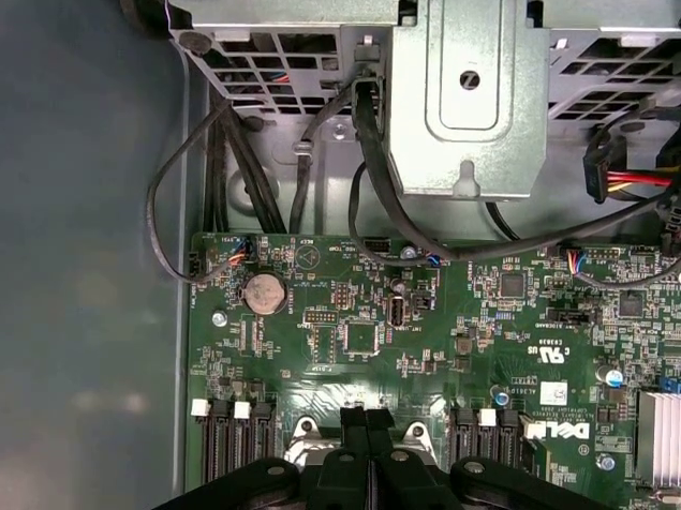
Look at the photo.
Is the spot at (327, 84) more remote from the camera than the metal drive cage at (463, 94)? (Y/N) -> Y
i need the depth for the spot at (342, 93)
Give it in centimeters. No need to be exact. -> 18
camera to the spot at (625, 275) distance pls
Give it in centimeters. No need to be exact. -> 21
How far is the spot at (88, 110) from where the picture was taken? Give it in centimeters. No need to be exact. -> 14
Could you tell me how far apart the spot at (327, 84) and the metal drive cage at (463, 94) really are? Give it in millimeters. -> 72
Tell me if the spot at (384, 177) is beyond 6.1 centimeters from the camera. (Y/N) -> Y
